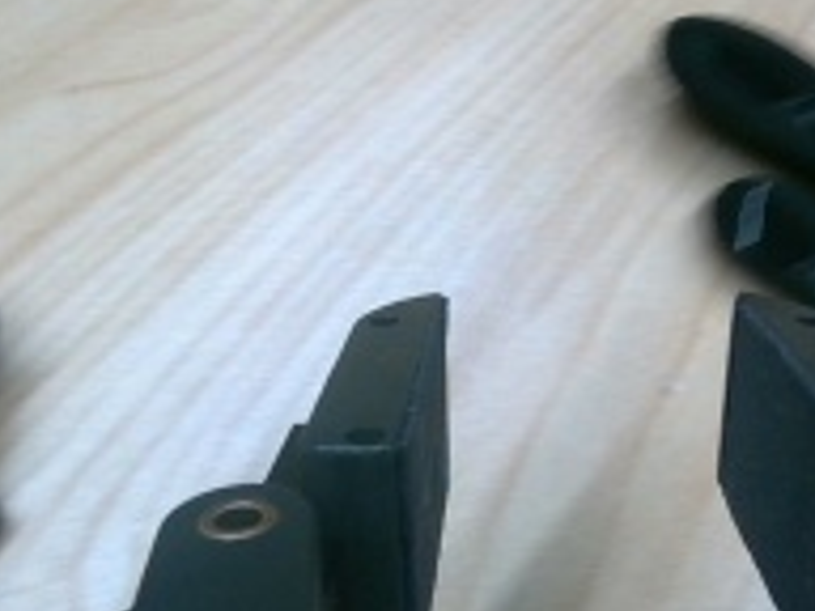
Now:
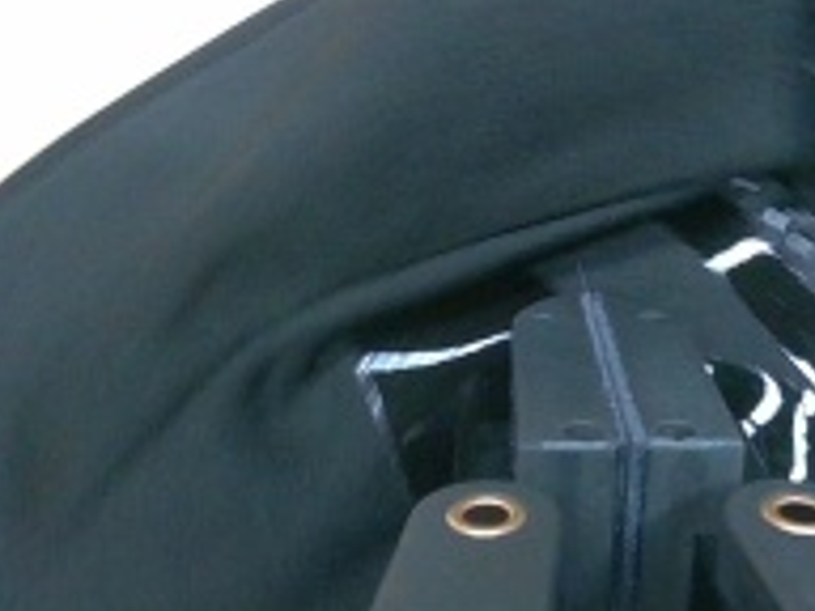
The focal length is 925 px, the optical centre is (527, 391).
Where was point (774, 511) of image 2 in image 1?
on the gripper
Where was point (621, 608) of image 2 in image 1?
moved
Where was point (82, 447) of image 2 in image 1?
out of view
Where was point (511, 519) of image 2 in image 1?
on the gripper
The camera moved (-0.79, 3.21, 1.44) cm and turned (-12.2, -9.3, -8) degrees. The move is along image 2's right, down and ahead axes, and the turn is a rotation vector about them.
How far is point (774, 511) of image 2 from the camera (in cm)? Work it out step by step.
Match in image 1: it moves with the camera, so can't triangulate
Depth ~ 7.7 cm
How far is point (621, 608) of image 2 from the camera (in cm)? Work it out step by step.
Match in image 1: it moved, so can't triangulate
Depth ~ 8.8 cm
